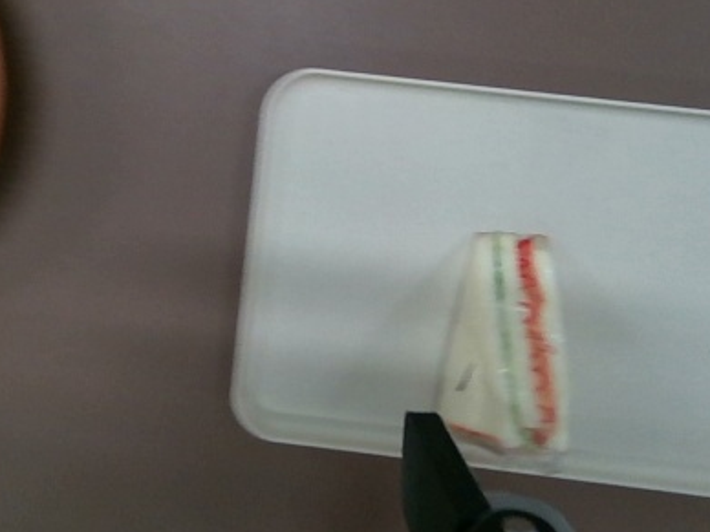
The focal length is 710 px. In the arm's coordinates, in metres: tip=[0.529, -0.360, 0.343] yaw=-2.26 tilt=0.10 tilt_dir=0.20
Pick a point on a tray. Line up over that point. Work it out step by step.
Tray: at (683, 218)
Spot straight below the gripper: (271, 219)
Gap right in the picture ≈ 0.278 m
Gap up in the picture ≈ 0.000 m
Picture right, in the arm's axes = (cos(yaw), sin(yaw)) = (cos(-2.26), sin(-2.26)) = (-0.636, -0.772)
Picture up, in the arm's axes = (-sin(yaw), cos(yaw)) = (0.772, -0.636)
Move = gap right × picture right + gap up × picture up = 0.278 × (-0.636, -0.772) + 0.000 × (0.772, -0.636) = (-0.177, -0.215) m
New position = tip + move = (0.529, -0.360) + (-0.177, -0.215) = (0.352, -0.575) m
Distance to move = √((-0.177)² + (-0.215)²) = 0.278 m
Lined up to begin with (within 0.02 m)? 0.278 ≥ 0.02, so no
